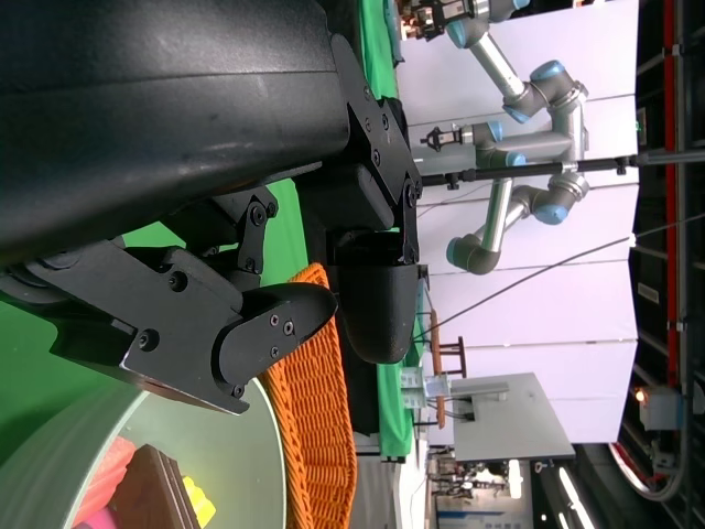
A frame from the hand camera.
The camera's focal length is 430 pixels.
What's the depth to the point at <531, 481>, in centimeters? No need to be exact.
538 cm
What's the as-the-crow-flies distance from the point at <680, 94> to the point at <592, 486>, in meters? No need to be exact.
4.47 m
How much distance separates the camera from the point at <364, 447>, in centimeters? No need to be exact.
111 cm
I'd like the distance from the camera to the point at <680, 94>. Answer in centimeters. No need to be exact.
343 cm
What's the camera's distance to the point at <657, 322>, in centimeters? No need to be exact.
482 cm
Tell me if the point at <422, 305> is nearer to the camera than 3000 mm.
yes
